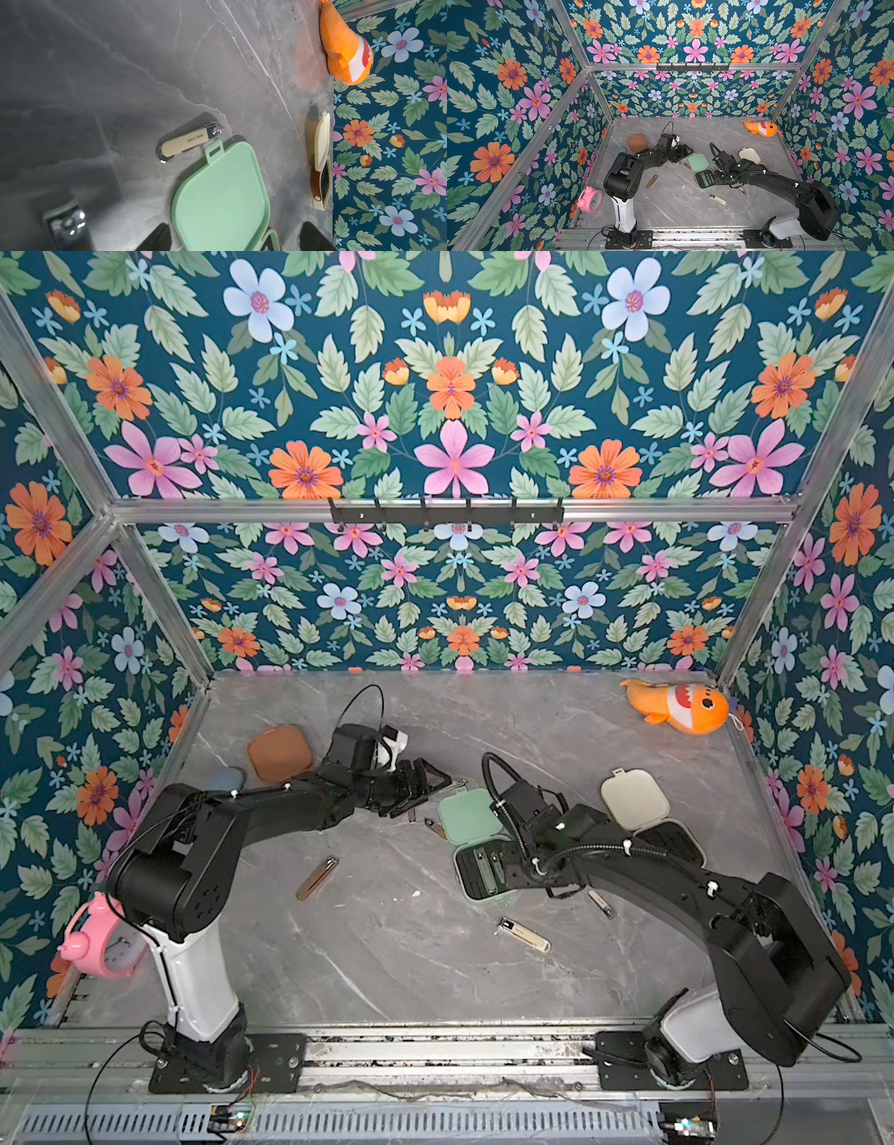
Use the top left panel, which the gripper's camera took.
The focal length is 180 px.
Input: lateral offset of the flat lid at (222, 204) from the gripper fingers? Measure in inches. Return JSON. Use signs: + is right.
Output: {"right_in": -0.6}
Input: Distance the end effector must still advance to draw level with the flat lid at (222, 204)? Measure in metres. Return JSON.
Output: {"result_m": 0.061}
